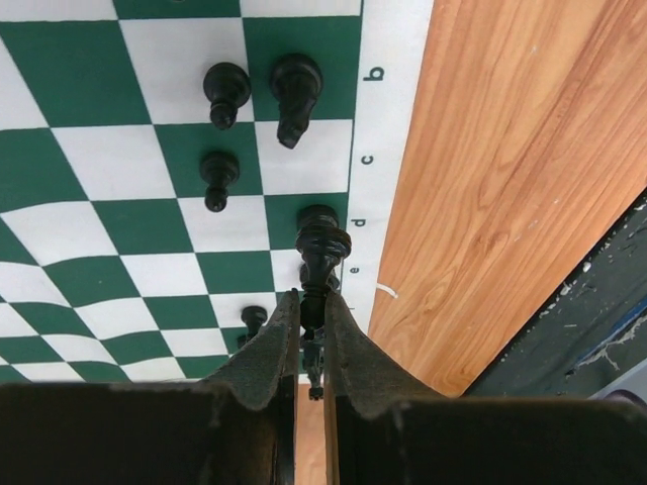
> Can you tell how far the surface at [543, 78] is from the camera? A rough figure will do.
157 millimeters.
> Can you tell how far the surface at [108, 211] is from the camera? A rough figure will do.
189 millimeters.
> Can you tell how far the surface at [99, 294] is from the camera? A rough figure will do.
236 millimeters.
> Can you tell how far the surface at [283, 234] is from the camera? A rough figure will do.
209 millimeters.
